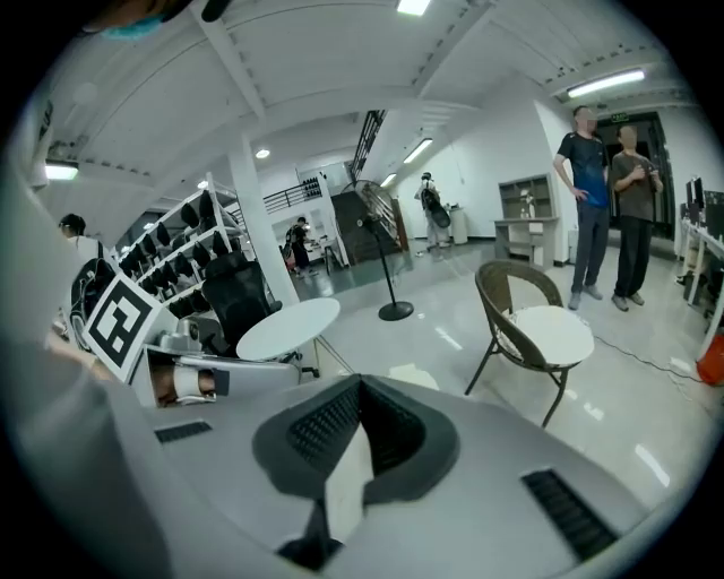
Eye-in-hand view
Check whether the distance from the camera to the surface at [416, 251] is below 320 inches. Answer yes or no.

yes

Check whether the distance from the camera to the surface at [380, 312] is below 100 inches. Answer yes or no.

yes

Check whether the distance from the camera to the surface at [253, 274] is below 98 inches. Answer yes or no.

yes

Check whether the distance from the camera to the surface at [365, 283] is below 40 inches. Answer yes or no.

no

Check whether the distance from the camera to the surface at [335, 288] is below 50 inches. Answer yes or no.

no

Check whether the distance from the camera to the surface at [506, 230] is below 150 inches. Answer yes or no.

yes

